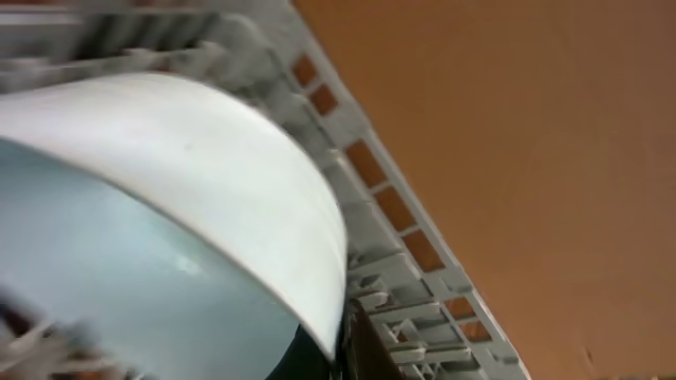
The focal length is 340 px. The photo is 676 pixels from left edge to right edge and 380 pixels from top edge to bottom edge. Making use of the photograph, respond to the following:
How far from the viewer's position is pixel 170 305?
0.427ft

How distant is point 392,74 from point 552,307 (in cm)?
40.4

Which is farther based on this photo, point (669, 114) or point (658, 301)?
point (658, 301)

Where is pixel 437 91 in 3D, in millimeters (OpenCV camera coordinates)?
(124, -117, 412)

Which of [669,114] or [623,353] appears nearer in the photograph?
[669,114]

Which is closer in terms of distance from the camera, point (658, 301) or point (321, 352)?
point (321, 352)

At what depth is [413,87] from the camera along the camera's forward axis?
42.1 cm

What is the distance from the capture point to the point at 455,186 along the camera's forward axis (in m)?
0.462

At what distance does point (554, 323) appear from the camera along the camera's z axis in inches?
19.77

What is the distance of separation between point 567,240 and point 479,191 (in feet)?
0.427

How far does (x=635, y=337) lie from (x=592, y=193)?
8.94 inches

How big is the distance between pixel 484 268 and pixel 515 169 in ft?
0.538

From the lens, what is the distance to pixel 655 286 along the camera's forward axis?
0.424 metres

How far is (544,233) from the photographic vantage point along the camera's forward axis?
453mm

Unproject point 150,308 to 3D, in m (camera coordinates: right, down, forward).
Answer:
(-0.069, 0.045, 0.128)

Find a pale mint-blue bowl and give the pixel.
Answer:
(158, 232)

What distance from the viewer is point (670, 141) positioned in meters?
0.346

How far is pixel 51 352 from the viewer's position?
169 millimetres
